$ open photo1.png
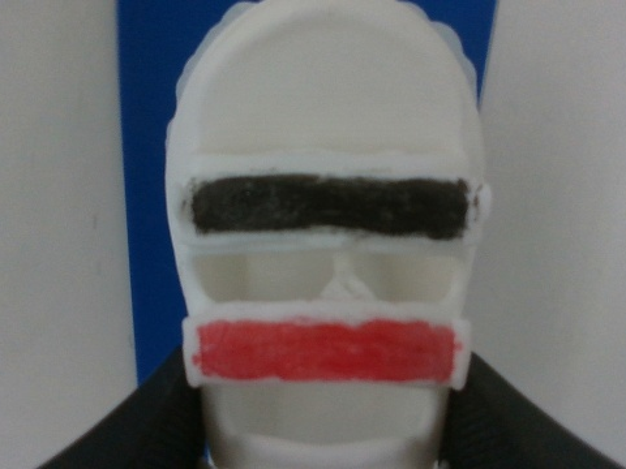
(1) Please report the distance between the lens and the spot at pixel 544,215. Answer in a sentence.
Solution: The spot at pixel 544,215 is at a depth of 18.8 centimetres.
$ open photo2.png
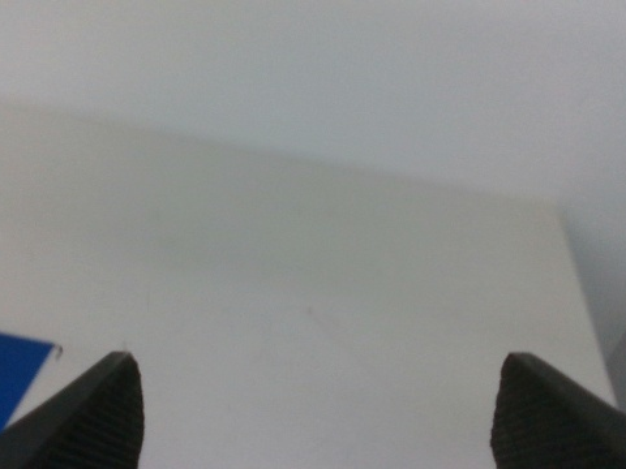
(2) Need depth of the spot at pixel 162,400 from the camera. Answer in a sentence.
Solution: Looking through the camera, the spot at pixel 162,400 is about 36.8 centimetres away.
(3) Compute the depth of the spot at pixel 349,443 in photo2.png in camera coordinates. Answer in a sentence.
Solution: Relative to the camera, the spot at pixel 349,443 in photo2.png sits at a depth of 36.2 centimetres.
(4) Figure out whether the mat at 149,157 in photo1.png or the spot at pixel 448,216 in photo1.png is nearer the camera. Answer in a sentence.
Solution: Looking at the spot at pixel 448,216 in photo1.png and the mat at 149,157 in photo1.png, what sits nearer the lens is the spot at pixel 448,216 in photo1.png.
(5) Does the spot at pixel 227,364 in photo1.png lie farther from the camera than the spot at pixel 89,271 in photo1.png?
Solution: No
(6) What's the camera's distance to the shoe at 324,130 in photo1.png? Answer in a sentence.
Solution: The distance from the camera to the shoe at 324,130 in photo1.png is 9.1 centimetres.
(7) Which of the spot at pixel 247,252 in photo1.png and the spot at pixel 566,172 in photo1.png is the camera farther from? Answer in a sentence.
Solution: Of the spot at pixel 247,252 in photo1.png and the spot at pixel 566,172 in photo1.png, the more remote from the camera is the spot at pixel 566,172 in photo1.png.
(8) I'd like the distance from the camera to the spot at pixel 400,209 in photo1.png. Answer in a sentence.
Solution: Measured from the camera, the spot at pixel 400,209 in photo1.png is 8.5 centimetres away.
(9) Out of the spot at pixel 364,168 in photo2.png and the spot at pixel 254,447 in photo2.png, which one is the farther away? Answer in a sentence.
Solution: Out of the spot at pixel 364,168 in photo2.png and the spot at pixel 254,447 in photo2.png, the one further from the camera is the spot at pixel 364,168 in photo2.png.
